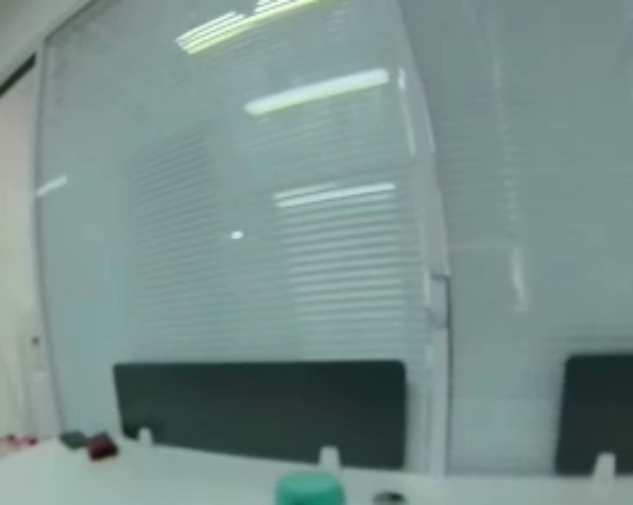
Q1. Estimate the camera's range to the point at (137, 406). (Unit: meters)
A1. 0.816

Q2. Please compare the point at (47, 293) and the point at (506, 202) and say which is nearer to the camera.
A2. point at (506, 202)

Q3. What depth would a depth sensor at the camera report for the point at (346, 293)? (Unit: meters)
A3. 0.747

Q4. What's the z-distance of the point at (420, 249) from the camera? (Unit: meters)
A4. 0.722

